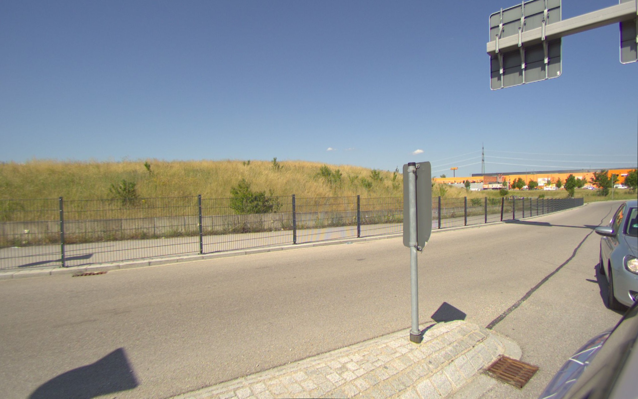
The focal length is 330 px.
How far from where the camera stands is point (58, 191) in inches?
605

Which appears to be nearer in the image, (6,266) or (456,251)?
(6,266)

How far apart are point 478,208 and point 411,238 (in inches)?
839

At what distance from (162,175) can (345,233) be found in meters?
13.4

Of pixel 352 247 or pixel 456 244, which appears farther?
pixel 456 244

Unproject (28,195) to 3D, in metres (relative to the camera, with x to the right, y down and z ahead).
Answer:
(-12.46, -0.02, 14.33)

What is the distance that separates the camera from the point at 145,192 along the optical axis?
656 inches

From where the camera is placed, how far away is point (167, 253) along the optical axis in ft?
26.5

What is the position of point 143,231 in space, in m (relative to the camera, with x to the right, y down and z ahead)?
(-5.93, 1.18, 11.44)

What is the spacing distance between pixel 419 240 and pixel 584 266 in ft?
14.0

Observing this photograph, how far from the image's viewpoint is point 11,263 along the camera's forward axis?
7.00 m

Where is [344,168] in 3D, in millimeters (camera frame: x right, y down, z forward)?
(3289, -2866, 36184)

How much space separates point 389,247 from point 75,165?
21.3 metres

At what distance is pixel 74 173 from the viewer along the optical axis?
60.1 ft

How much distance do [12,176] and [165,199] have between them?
26.9 feet

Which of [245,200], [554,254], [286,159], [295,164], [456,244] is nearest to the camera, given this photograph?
[554,254]

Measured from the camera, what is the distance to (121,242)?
410 inches

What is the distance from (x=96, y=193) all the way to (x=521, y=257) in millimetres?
17042

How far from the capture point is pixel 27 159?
2133 centimetres

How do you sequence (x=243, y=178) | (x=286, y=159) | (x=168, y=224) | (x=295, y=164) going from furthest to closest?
(x=286, y=159)
(x=295, y=164)
(x=243, y=178)
(x=168, y=224)

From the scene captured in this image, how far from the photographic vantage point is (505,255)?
811cm

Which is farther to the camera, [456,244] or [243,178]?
[243,178]

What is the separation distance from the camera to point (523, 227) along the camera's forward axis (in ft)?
50.2
